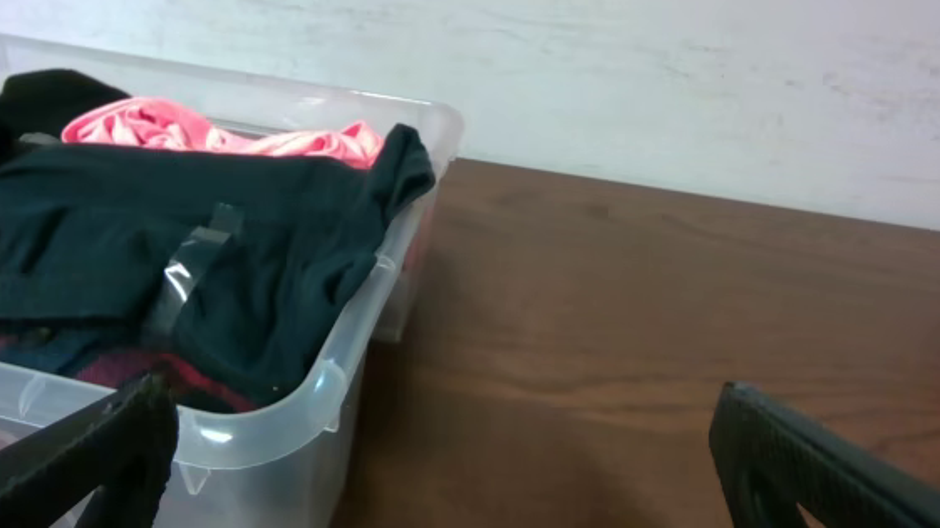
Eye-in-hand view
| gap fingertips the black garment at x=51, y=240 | 17.9 cm |
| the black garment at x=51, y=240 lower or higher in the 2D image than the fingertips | Higher |
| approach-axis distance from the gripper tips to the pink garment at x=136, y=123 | 20.9 cm |
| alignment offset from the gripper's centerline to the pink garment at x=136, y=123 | Left: 16.3 cm, up: 0.1 cm |
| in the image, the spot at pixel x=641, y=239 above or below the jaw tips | Above |
